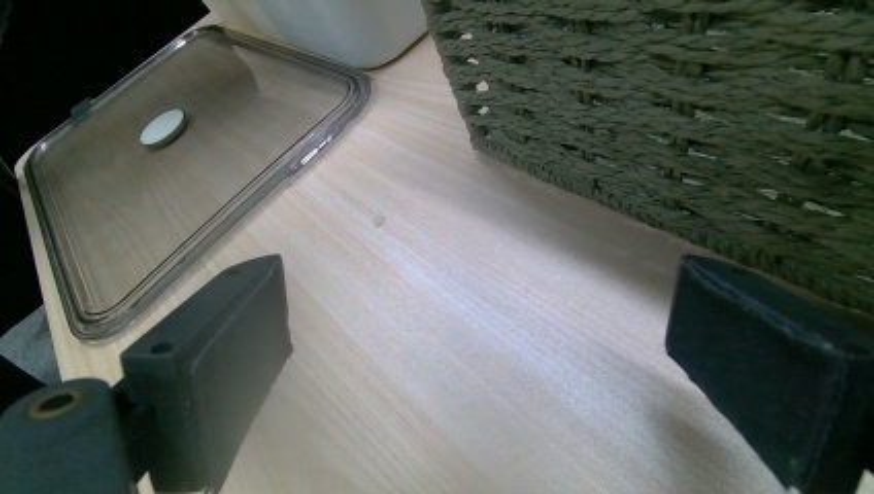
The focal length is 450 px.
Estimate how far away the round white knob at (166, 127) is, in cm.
31.2
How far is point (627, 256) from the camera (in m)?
0.14
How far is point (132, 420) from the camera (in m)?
0.06
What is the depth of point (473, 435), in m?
0.13
